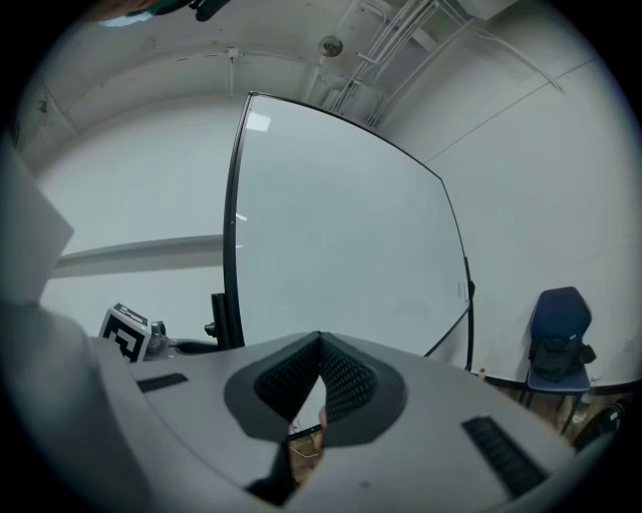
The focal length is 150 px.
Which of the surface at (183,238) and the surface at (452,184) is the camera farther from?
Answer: surface at (452,184)
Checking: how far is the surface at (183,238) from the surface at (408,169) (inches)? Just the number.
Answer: 48
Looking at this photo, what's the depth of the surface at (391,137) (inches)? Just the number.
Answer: 58
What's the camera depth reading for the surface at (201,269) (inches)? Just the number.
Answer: 29
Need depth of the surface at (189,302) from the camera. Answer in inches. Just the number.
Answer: 27
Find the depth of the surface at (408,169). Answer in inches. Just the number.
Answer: 24
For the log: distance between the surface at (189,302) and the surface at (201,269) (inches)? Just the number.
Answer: 8
